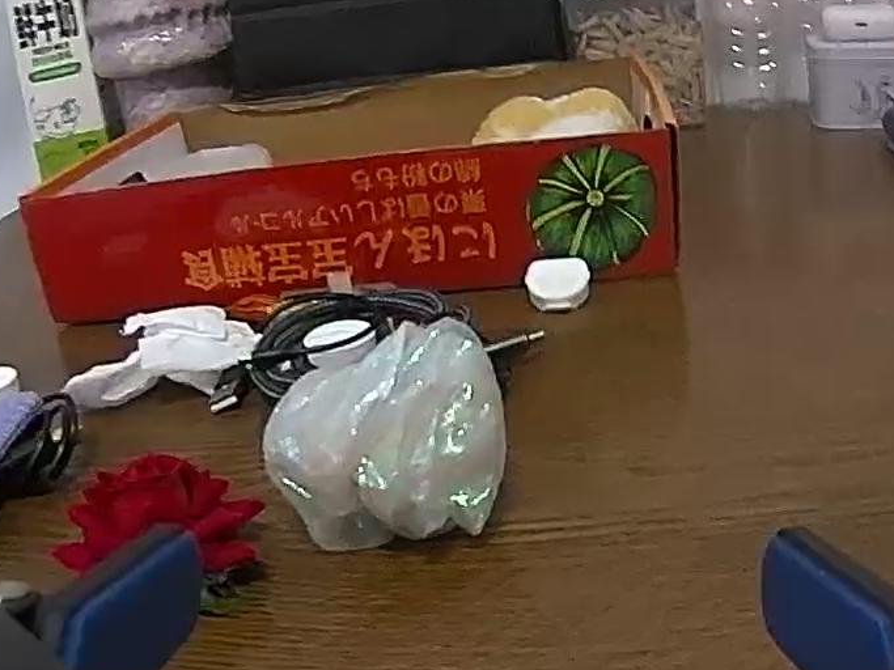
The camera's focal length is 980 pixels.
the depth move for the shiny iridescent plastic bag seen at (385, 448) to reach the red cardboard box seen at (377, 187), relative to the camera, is farther
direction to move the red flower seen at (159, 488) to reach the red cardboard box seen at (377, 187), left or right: right
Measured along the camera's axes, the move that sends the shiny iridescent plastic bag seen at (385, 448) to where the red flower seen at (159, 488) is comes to 6.8 cm left, 1.5 cm down and 1.2 cm forward.
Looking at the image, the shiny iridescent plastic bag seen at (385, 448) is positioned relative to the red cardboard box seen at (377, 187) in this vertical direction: down.
